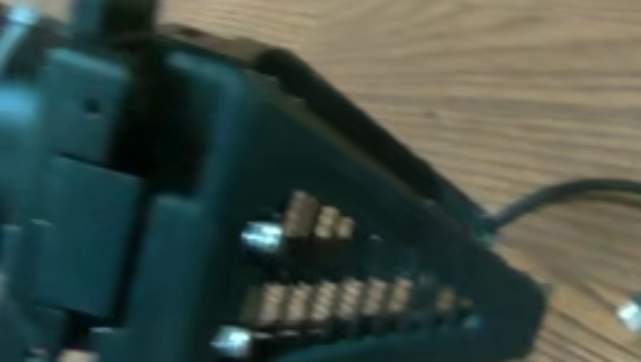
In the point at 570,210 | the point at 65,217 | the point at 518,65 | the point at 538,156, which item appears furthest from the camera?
the point at 518,65

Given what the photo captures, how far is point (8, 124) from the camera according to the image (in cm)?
15.9

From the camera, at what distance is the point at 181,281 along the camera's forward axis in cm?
14.1

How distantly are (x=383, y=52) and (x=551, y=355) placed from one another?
0.756 ft

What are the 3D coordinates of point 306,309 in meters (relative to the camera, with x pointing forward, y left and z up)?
(0.161, 0.002, -0.026)

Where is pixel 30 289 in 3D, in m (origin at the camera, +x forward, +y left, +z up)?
(0.140, 0.049, -0.018)

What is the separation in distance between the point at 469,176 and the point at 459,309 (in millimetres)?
206

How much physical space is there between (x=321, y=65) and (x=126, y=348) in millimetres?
374

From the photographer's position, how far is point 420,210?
15.5cm

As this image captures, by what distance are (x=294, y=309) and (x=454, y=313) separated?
0.034 metres

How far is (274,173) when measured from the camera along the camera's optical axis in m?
0.141

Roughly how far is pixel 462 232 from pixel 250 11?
47.3 centimetres

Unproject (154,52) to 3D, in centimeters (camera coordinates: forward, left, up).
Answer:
(14.9, 3.0, 2.3)

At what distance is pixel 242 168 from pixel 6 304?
0.047 metres

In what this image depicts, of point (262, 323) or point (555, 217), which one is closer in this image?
point (262, 323)

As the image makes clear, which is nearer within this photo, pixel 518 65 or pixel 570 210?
pixel 570 210

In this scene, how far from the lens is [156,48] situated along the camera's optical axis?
15.1 centimetres

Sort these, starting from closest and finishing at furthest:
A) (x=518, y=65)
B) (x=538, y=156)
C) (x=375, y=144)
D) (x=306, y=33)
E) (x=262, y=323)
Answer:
(x=262, y=323), (x=375, y=144), (x=538, y=156), (x=518, y=65), (x=306, y=33)

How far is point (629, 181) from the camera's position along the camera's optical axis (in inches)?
12.26

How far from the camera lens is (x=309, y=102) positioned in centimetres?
21.1

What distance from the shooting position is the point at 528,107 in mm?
369

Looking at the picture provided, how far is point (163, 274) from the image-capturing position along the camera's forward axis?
0.141 meters

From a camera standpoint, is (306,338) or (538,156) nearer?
(306,338)
